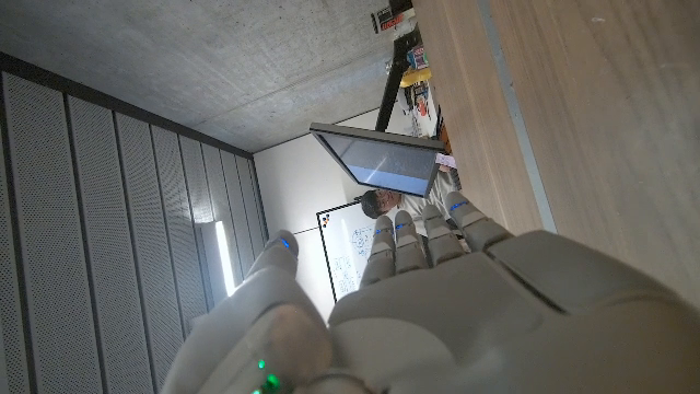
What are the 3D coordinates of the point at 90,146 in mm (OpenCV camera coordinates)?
(-1327, -294, 1233)

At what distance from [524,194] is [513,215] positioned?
0.043 m

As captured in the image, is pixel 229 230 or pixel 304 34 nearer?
pixel 304 34

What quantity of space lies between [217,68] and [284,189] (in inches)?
48.49

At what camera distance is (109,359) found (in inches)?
43.63

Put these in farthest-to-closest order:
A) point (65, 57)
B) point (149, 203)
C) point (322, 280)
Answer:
point (322, 280) → point (149, 203) → point (65, 57)

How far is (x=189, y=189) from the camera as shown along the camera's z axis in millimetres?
1733

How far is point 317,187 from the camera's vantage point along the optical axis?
2.374 metres

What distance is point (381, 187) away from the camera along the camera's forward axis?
1272mm

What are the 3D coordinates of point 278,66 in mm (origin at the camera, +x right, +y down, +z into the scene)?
(-441, -796, 1471)

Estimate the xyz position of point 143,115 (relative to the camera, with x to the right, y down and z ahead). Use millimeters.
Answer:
(-1322, -548, 1546)

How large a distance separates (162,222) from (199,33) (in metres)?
1.012

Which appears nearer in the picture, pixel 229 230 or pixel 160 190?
pixel 160 190

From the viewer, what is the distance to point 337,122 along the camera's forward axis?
7.788ft

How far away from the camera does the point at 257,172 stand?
2.551 metres

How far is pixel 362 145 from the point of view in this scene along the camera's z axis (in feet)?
2.265

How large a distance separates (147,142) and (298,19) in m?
1.170

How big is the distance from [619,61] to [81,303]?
5.505 feet

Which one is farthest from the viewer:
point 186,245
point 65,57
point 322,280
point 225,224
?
point 322,280

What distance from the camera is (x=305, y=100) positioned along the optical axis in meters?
1.901

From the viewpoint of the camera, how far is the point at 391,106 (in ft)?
2.884

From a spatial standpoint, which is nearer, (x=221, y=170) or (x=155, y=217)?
(x=155, y=217)

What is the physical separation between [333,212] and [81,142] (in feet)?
5.041
